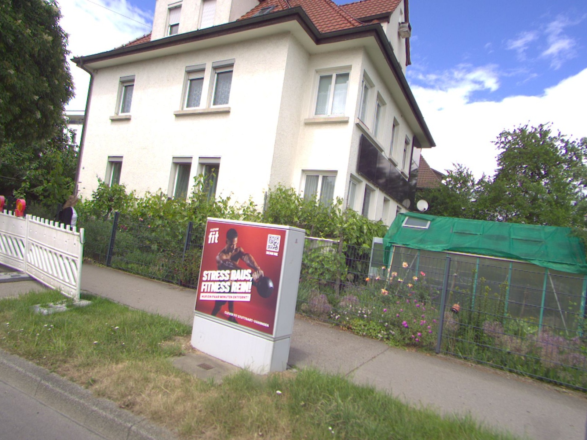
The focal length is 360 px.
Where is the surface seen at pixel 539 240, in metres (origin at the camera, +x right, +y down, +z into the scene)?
(5.49, 0.44, 8.13)

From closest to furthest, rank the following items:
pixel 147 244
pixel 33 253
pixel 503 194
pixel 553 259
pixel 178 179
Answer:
pixel 33 253
pixel 553 259
pixel 147 244
pixel 178 179
pixel 503 194

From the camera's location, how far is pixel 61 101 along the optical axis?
984 cm

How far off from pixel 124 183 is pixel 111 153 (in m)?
1.55

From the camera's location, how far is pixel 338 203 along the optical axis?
35.5ft

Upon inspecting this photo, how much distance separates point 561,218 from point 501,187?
10.1 feet

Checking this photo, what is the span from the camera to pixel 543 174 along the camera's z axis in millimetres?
19186

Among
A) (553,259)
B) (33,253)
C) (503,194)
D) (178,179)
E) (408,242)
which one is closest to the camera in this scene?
(33,253)

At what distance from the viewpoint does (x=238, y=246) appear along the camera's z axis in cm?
373

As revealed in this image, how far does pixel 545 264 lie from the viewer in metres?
7.31

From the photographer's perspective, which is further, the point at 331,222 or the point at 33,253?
the point at 331,222

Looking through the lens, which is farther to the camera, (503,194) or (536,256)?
(503,194)

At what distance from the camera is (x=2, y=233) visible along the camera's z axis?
6595 mm

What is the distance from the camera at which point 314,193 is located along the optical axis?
11.3m

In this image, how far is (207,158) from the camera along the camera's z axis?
11.9 metres

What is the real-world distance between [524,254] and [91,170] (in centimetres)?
1531

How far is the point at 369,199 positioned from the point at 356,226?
235 cm

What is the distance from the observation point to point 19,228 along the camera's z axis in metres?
6.28

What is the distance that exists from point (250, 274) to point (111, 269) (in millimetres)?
6369

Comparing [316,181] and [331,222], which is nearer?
[331,222]

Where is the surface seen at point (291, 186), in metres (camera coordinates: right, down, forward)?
(-0.08, -1.03, 11.57)

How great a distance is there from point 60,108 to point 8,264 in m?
4.84

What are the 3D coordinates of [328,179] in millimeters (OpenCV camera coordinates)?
(1073, -1216, 11290)
